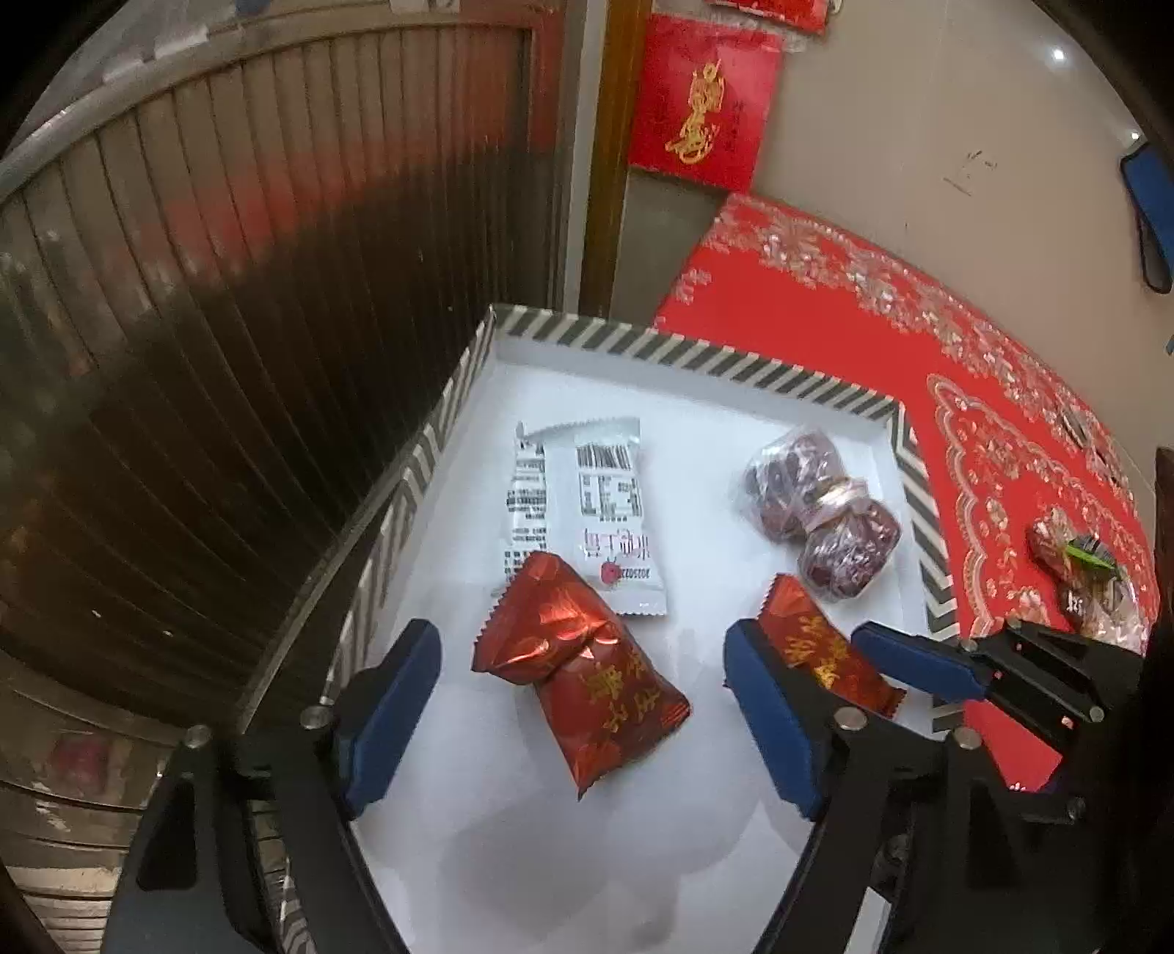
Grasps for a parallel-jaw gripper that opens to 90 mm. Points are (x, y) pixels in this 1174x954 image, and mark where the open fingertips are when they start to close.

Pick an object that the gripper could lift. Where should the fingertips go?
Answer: [[500, 732], [640, 619]]

